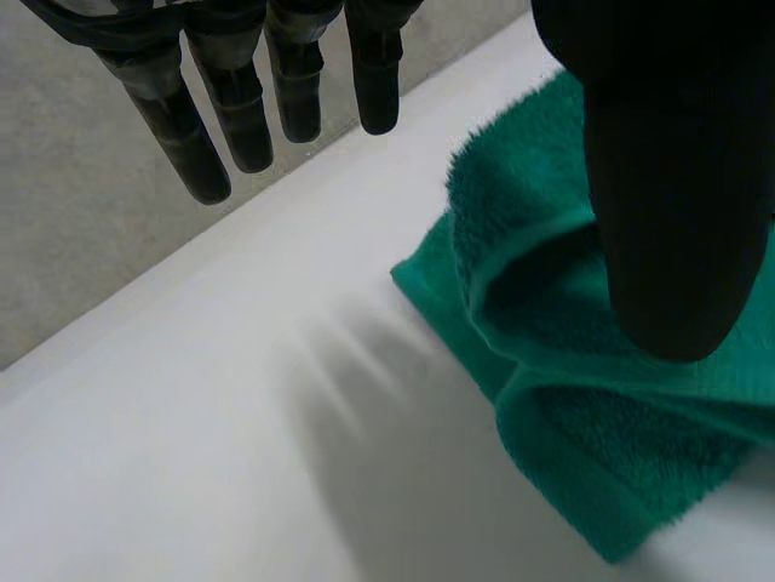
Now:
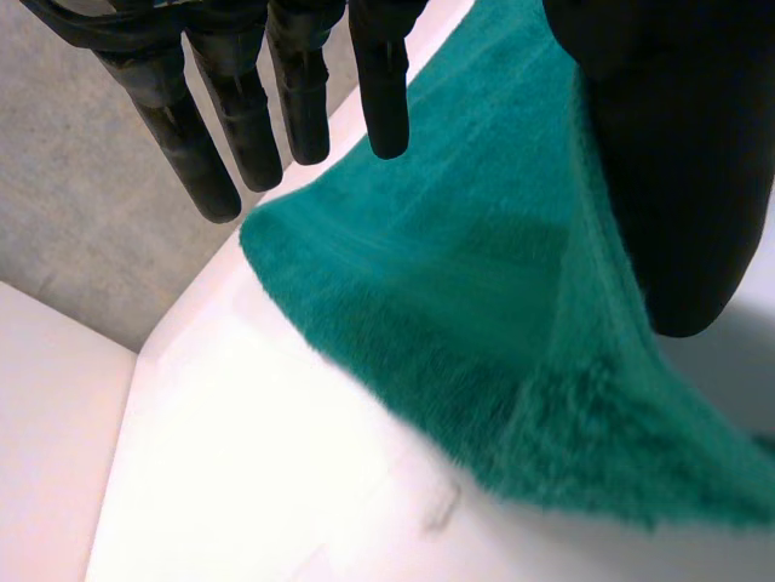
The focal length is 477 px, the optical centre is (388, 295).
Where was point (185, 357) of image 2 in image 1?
[14, 428]
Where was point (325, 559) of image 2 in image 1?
out of view
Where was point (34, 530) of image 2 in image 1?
out of view
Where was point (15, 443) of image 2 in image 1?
out of view
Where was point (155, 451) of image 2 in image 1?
out of view
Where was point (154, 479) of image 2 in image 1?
out of view
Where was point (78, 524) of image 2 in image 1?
out of view
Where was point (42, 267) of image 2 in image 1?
out of view
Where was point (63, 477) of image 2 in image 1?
out of view
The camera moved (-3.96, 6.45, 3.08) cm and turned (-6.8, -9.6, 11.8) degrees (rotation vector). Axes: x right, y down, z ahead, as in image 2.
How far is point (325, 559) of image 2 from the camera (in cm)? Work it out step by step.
Match in image 1: out of view, so can't triangulate
Depth ≈ 16.6 cm
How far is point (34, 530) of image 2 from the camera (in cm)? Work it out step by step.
Match in image 1: out of view, so can't triangulate
Depth ≈ 34.4 cm
